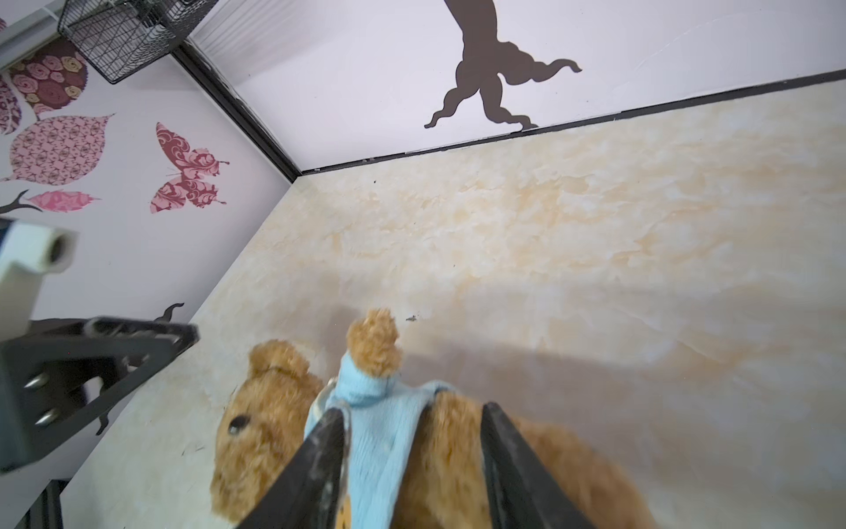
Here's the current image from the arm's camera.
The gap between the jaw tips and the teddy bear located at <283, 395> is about 0.189 meters.
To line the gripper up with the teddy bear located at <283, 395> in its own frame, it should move 0.101 meters left and 0.120 meters down.
